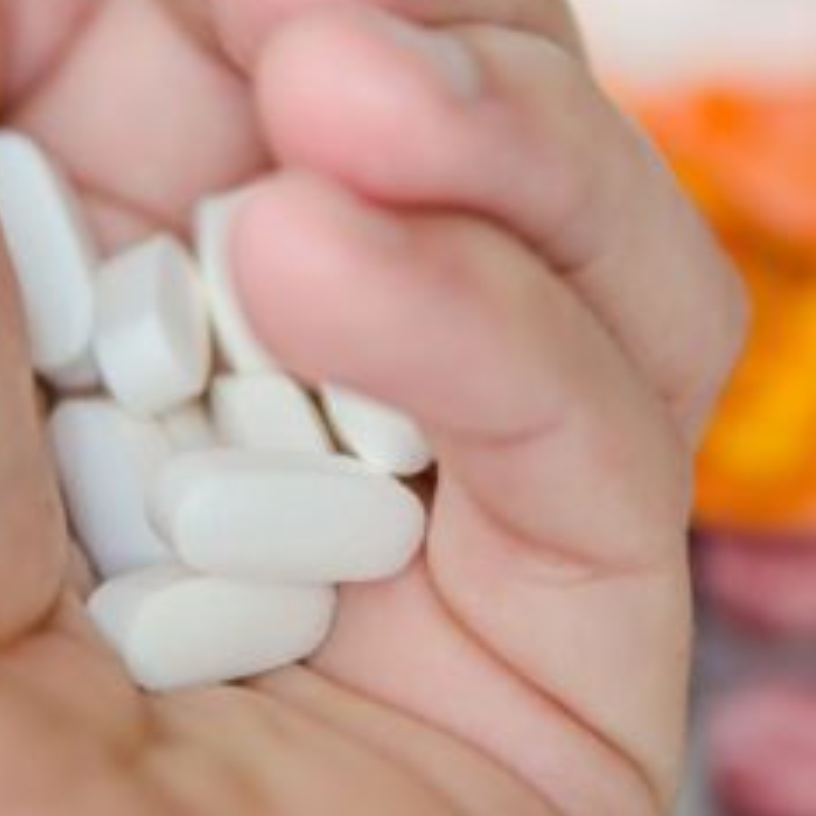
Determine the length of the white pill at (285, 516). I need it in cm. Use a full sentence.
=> Based on the photo, the length of the white pill at (285, 516) is estimated at 1.7 cm.
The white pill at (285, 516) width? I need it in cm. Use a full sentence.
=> Width-wise, the white pill at (285, 516) comes in at 0.8 cm.
